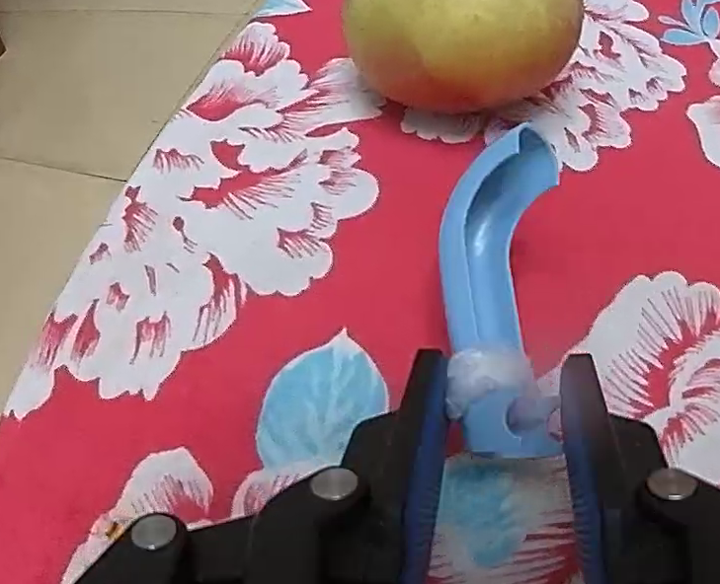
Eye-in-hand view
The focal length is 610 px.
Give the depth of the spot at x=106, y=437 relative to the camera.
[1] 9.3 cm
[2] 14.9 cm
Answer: 2
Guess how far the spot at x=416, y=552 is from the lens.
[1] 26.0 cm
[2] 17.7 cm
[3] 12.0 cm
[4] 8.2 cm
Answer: 4
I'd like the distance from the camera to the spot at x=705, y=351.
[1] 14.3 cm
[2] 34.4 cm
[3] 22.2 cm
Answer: 1
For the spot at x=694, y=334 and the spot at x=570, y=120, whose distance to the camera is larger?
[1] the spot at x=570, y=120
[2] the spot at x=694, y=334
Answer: 1
